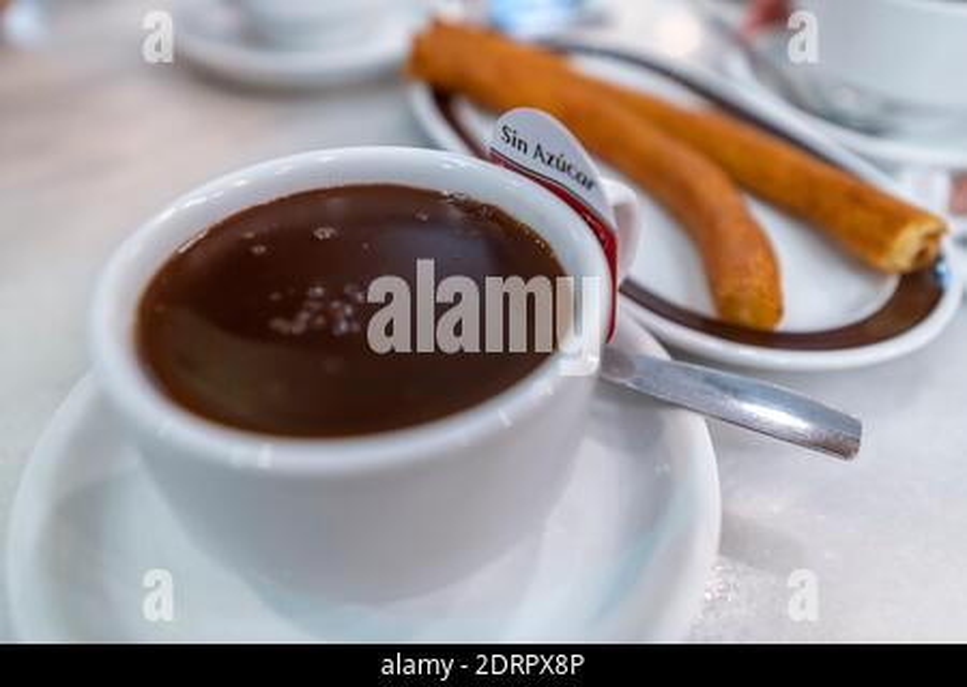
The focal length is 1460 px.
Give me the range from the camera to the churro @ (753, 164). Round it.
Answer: 41 centimetres
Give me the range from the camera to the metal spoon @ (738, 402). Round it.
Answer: 31 centimetres
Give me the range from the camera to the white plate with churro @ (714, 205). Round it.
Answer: 39 centimetres
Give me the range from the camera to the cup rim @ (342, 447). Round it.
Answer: 26 centimetres
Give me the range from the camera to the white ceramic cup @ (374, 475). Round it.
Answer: 26 centimetres
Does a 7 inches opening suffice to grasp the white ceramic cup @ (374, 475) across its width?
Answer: yes
